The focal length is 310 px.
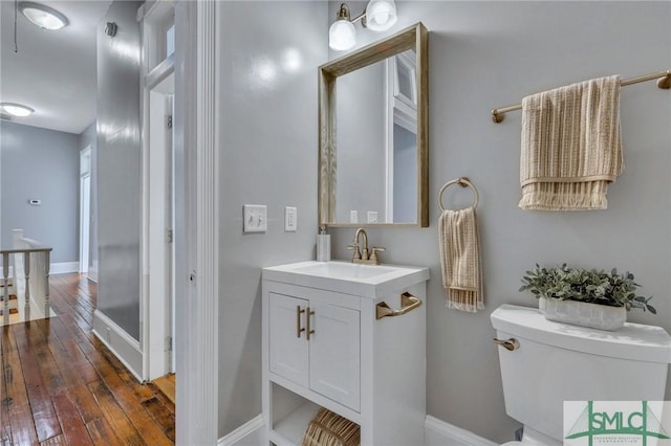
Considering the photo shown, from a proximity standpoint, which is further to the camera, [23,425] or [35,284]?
[35,284]

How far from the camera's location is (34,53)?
10.3 feet

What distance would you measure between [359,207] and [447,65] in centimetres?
76

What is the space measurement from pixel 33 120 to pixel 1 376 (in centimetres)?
520

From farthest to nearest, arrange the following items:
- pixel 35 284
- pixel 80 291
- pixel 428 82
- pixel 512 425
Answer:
pixel 80 291 > pixel 35 284 > pixel 428 82 > pixel 512 425

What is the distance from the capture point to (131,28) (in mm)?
2227

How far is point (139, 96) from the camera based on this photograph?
81.7 inches

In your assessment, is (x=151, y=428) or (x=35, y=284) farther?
(x=35, y=284)

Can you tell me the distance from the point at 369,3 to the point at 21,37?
135 inches

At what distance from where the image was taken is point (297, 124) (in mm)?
1549

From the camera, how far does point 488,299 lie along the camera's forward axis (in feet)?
3.98

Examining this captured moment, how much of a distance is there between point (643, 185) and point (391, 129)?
95 cm

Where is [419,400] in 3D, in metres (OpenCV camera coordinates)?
(0.36, 0.76, 1.31)

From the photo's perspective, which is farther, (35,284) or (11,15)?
(35,284)

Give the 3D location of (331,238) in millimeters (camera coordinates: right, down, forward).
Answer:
(-20, 84, 1687)

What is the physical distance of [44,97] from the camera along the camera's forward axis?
4.25 metres

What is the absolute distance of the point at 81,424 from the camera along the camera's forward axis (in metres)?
1.54

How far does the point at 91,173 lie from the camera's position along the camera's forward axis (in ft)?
17.9

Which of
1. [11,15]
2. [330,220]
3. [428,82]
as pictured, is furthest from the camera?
[11,15]

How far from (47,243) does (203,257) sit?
660 cm

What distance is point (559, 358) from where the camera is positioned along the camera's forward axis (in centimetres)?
90

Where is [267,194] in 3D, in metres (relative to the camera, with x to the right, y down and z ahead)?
(-0.31, -0.13, 1.40)

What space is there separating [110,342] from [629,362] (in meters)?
3.11
